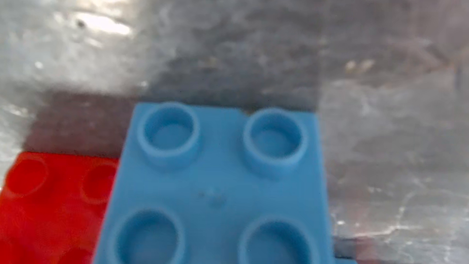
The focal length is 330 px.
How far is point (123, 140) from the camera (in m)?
0.072
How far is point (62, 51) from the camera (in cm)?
5.3
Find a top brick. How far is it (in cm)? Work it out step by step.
Position in the image: (216, 258)
Edges: (105, 216), (330, 233)
Apparent size = sqrt((330 - 105)^2 + (233 - 216)^2) = 226 px
True size: about 3.2 cm
Distance from the camera = focal length * true size / apparent size = 330 * 3.2 / 226 = 4.7 cm
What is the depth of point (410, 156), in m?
0.068
